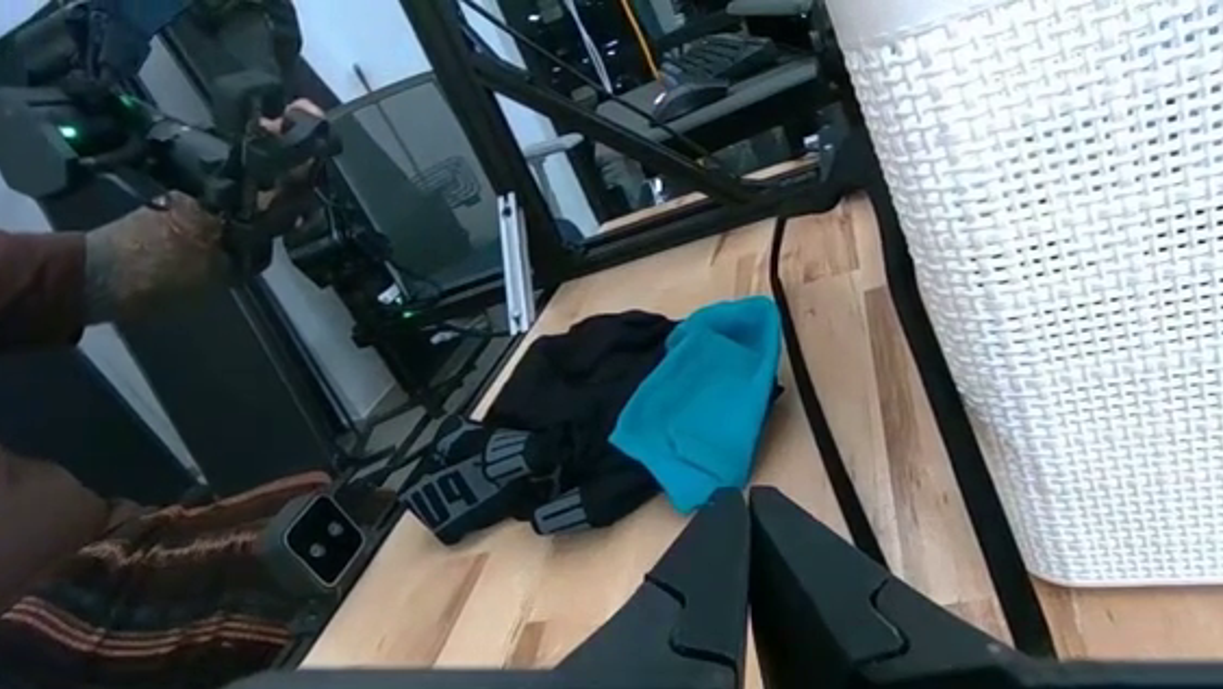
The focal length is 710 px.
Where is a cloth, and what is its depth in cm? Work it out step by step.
Location: (689, 422)
Edges: (661, 484), (774, 305)
Span in the image = √((774 - 661)² + (484 - 305)²) = 212 px
Physical span ≈ 12.0 cm
Distance from the camera = focal length × physical span / span in the image = 710 × 12.0 / 212 = 40.2 cm
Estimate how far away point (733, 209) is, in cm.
70.4
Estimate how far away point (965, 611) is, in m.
0.256
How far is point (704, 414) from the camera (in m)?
0.380
